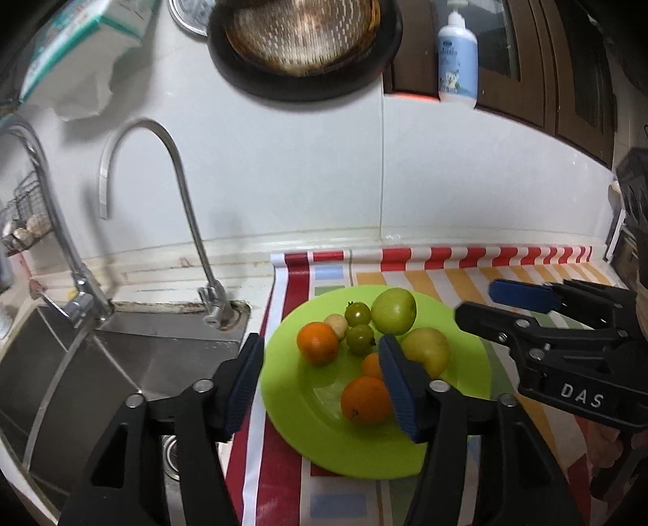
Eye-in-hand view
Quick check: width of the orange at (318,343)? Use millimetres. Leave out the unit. 34
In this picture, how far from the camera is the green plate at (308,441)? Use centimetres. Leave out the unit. 15.7
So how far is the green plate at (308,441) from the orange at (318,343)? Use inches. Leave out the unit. 3.4
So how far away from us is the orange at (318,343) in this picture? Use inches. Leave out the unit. 8.4
